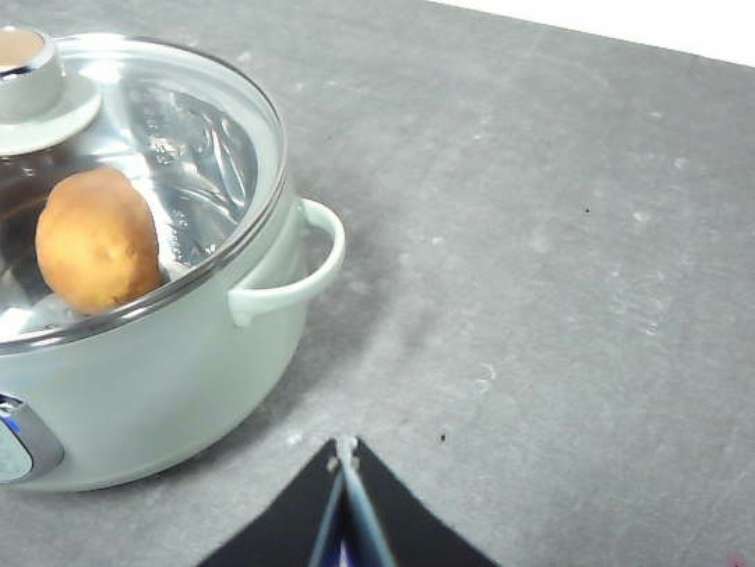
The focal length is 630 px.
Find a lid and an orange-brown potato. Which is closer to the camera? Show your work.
Lid: at (98, 155), depth ≈ 38.7 cm
Orange-brown potato: at (98, 242), depth ≈ 32.5 cm
Comparison: 32.5 < 38.7
Closer to the camera: orange-brown potato
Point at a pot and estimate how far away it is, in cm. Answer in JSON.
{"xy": [154, 379], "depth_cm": 27.7}
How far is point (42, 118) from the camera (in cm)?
27.5
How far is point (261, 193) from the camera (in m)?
0.299
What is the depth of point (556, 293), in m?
0.434
